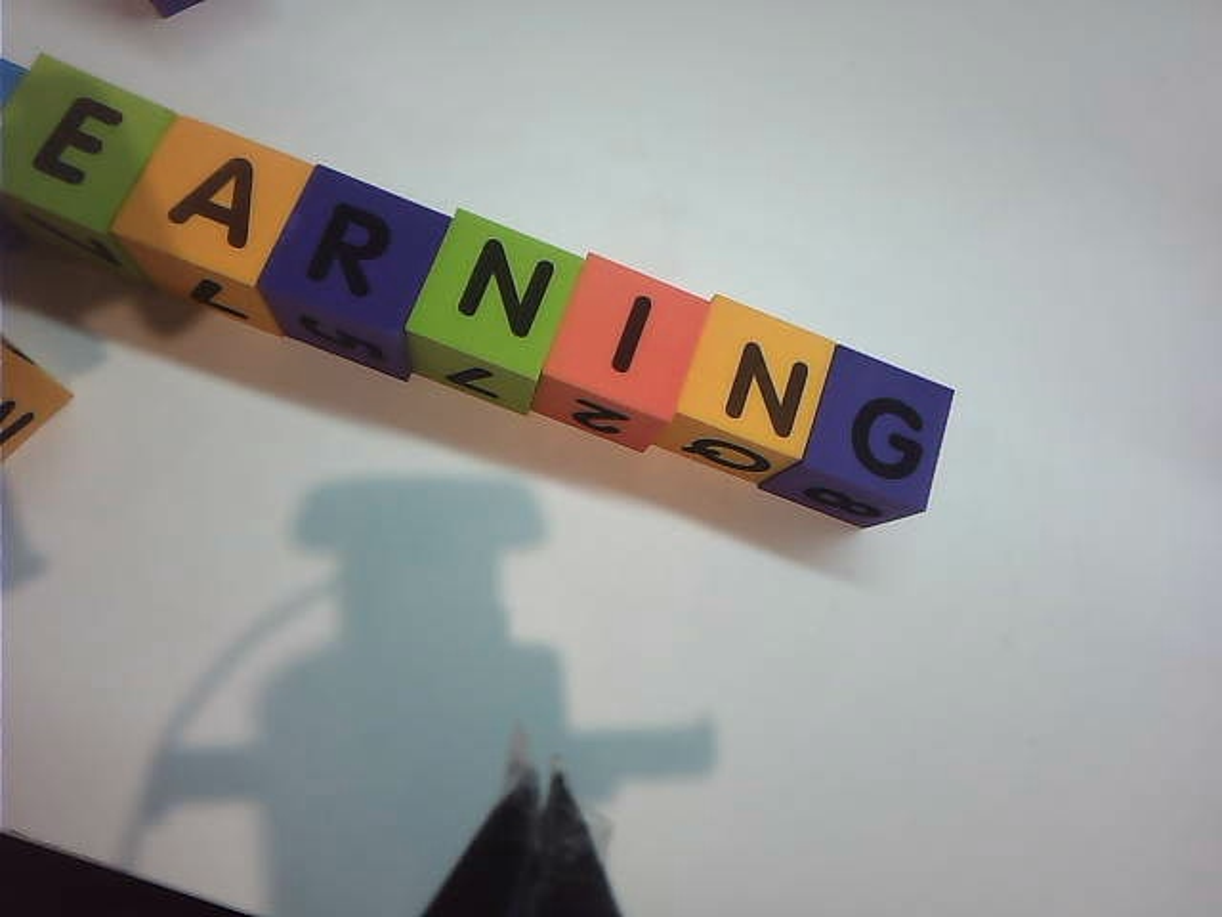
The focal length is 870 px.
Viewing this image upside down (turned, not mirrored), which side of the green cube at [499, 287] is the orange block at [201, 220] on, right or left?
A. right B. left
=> A.
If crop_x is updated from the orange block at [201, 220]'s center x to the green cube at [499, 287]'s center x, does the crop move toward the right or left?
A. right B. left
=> A.
